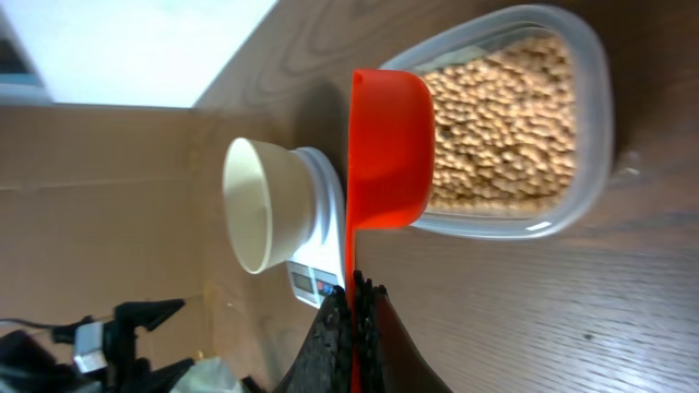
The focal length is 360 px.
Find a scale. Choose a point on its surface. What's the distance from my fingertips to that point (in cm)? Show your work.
Where the fingertips would meet: pixel (345, 324), depth ≈ 9.5 cm
Scale: pixel (314, 263), depth ≈ 47.3 cm
Forward = object depth - fingertip depth = 47.3 - 9.5 = 37.8 cm
Right of the fingertips ≈ -4.3 cm
Down from the fingertips ≈ 5.7 cm
Straight-line distance = √(forward² + right² + down²) = √(37.8² + (-4.3)² + 5.7²) = 38.5 cm
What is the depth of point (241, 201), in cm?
51.1
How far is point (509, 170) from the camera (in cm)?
21.3
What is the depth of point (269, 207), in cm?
37.3
